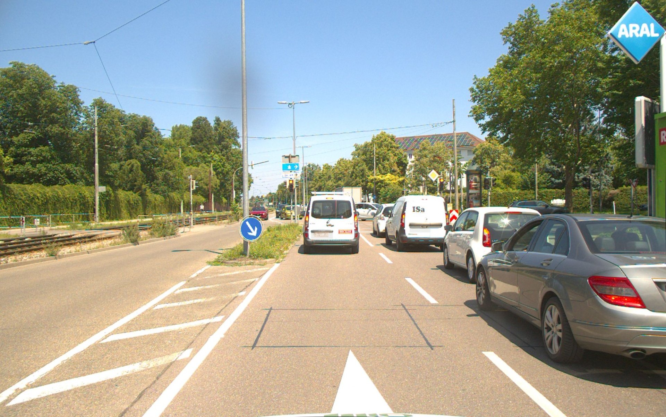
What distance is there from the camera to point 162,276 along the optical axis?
1243cm

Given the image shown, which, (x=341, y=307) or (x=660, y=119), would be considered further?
(x=660, y=119)

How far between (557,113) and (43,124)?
47.2 metres

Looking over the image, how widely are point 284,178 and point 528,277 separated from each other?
35.3m

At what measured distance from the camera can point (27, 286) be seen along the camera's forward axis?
447 inches

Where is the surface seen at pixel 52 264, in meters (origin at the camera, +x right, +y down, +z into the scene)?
(-8.02, 1.60, 15.74)

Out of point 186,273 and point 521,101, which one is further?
point 521,101

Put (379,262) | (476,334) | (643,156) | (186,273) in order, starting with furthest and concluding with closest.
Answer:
(643,156) → (379,262) → (186,273) → (476,334)

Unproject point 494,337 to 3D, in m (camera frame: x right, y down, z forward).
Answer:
(1.82, 1.47, 6.52)

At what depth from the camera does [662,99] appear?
20.1 meters

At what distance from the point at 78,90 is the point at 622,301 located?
5736cm

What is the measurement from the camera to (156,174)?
79887 mm

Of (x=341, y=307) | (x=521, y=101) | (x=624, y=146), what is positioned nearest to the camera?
(x=341, y=307)

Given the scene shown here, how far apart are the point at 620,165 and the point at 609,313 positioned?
2784 centimetres

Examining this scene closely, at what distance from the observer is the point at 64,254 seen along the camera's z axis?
18020mm

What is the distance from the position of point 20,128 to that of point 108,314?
54.3 meters

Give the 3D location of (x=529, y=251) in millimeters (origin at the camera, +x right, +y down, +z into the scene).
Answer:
(2301, 534, 6749)

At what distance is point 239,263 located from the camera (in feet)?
46.9

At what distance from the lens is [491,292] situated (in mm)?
8046

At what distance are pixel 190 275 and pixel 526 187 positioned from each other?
63331mm

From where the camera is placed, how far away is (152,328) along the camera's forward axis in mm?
6993

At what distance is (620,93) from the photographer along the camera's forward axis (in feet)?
96.4
